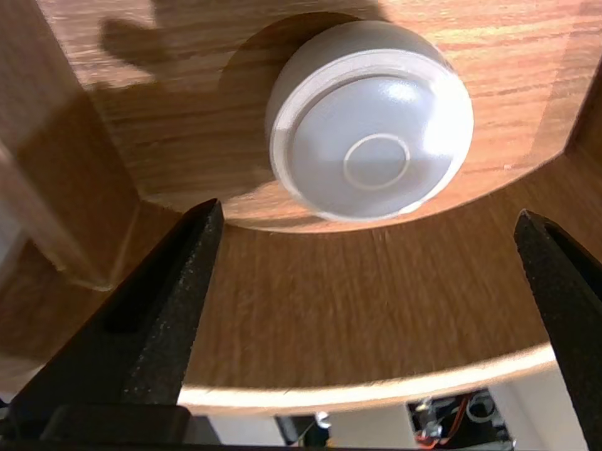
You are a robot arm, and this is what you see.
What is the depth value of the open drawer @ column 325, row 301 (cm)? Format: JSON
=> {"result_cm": 22.6}
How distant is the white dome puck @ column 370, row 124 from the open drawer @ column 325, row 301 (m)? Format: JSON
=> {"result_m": 0.114}
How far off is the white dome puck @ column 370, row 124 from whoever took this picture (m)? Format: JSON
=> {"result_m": 0.144}
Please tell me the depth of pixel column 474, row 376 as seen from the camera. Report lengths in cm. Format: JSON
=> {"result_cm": 18.9}
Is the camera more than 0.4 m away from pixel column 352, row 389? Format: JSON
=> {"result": false}
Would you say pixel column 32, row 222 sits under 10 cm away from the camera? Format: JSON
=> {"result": false}
